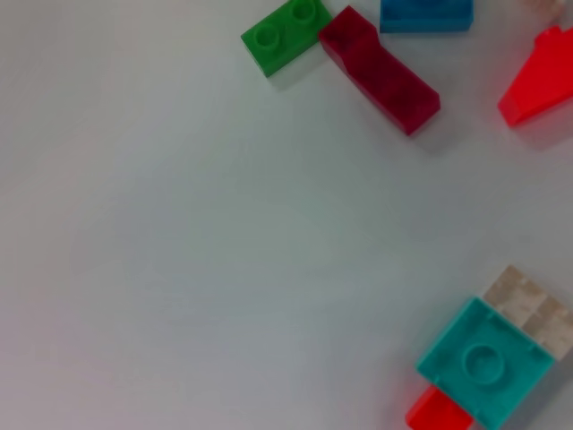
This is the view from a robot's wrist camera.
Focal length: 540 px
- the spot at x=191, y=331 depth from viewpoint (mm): 201
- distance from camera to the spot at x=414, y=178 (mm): 197
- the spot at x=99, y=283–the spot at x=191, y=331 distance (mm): 40
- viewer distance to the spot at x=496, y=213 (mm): 192
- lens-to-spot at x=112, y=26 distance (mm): 218
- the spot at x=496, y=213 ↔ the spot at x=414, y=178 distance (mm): 30
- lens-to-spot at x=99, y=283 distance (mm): 207
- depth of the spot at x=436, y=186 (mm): 195
